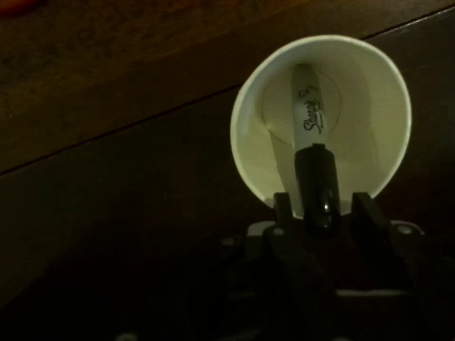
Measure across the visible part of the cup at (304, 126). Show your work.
Physical size ≈ 8.5 cm
Endpoints: (230, 133), (410, 118)
Apparent size = sqrt((410 - 230)^2 + (133 - 118)^2) = 181 px
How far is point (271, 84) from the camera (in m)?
0.263
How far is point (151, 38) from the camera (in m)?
0.261
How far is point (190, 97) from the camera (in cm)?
27.3
